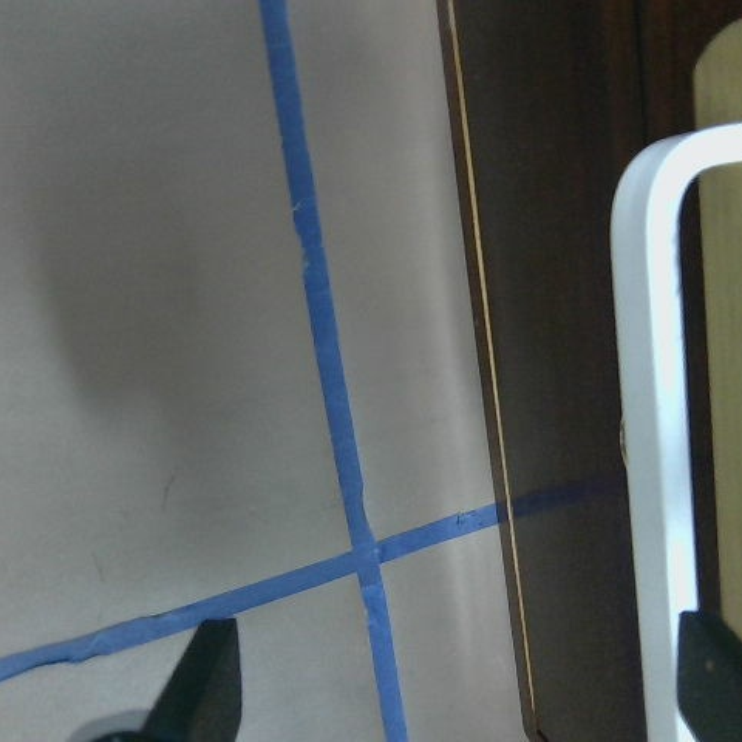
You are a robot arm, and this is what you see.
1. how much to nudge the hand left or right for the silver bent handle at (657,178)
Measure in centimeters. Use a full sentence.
The lateral move that lines the hand up with the silver bent handle at (657,178) is 3.9 centimeters to the right.
